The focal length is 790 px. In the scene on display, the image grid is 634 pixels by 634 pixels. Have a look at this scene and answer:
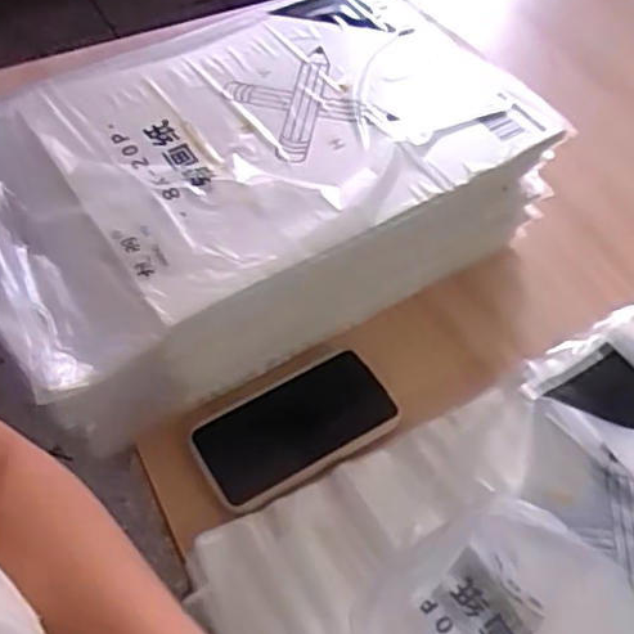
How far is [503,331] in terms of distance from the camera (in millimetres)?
731

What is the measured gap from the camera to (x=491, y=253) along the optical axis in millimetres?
771

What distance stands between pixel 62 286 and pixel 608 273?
0.573 meters

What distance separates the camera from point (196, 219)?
57.0cm

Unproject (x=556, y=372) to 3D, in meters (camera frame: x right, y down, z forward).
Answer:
(0.207, 0.048, 0.694)

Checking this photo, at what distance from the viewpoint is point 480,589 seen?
1.914ft

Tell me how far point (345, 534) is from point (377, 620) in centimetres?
6.3

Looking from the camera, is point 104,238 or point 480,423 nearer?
point 104,238

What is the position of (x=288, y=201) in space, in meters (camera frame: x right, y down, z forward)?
(-0.021, -0.088, 0.593)

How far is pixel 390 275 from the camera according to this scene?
67.7 centimetres

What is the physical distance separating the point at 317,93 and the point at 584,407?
0.348 metres

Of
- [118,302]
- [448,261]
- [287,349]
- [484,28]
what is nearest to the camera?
[118,302]

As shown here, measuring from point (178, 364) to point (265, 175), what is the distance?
0.159m

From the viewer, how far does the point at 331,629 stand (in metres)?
0.563

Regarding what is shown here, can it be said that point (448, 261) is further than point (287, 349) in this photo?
Yes

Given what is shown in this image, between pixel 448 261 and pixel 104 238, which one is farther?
pixel 448 261

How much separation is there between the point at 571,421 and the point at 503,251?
19.6 centimetres

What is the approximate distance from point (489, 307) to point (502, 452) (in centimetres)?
15.9

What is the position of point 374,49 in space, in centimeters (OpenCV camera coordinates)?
(5.2, -24.1, 70.4)

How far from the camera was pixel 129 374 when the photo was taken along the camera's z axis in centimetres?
57.7

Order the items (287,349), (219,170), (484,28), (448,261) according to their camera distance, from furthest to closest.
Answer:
1. (484,28)
2. (448,261)
3. (287,349)
4. (219,170)

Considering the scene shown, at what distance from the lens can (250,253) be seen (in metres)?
0.558

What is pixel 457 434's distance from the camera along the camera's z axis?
64.9 cm
